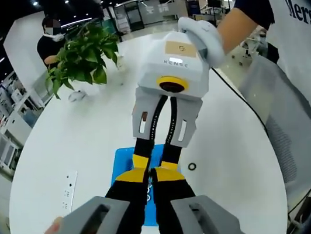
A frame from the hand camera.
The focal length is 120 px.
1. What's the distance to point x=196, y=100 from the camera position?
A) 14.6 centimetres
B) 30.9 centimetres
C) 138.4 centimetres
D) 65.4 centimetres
A
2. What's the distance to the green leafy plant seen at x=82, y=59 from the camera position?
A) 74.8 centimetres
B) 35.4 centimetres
B
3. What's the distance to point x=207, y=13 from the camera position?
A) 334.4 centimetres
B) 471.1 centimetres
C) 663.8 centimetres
A
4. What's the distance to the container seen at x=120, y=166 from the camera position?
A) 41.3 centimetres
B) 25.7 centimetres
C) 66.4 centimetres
B
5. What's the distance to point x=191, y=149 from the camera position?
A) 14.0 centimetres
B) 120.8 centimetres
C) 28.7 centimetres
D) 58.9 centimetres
C
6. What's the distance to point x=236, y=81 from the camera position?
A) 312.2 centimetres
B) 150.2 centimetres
B
